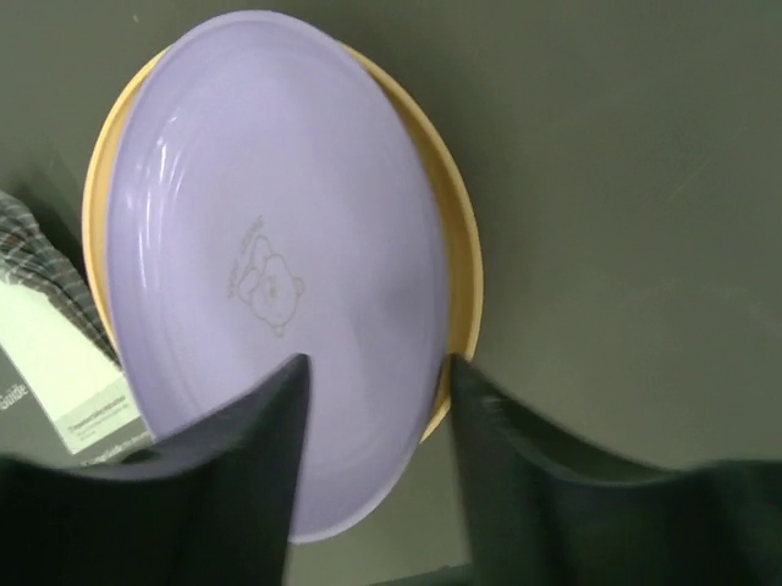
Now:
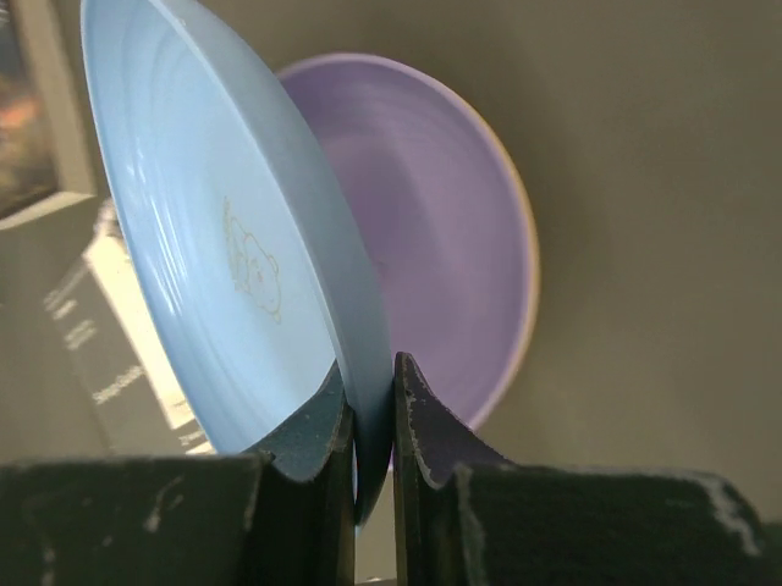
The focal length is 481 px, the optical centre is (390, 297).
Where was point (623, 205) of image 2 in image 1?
[571, 199]
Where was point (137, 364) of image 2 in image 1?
[21, 383]
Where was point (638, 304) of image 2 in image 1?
[586, 305]
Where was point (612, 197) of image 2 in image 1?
[559, 190]
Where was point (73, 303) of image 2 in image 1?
out of view
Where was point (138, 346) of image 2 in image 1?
[19, 362]
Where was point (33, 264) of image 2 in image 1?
out of view
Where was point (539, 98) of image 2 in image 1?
[479, 76]
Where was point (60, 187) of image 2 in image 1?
out of view
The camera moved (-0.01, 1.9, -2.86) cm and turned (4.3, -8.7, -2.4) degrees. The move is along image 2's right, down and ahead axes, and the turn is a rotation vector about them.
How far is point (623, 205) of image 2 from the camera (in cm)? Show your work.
Same point in image 1: (571, 199)
Lens distortion: small
With the camera's turn undone = (571, 199) rotated by (-4.3, 8.7, 2.4) degrees = (661, 240)
Disparity in x = 661 - 623 = 38 px
Pixels from centre = 661 - 390 = 271 px
Depth = (focal length · move right - pixels from centre · move ahead) / disparity = (481 · (-0.01) - 271 · (-2.86)) / 38 = (-4.81 - (-775.06)) / 38 = 770.25 / 38 = 20.3 cm
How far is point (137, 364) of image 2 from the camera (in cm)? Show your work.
Same point in image 1: (21, 383)
Lens distortion: small
With the camera's turn undone = (21, 383) rotated by (-4.3, 8.7, 2.4) degrees = (118, 398)
Disparity in y = 398 - 364 = 34 px
Pixels from centre = 398 - 297 = 101 px
Depth = (focal length · move down - pixels from centre · move ahead) / disparity = (481 · 1.9 - 101 · (-2.86)) / 34 = (913.9 - (-288.86)) / 34 = 1202.76 / 34 = 35.4 cm
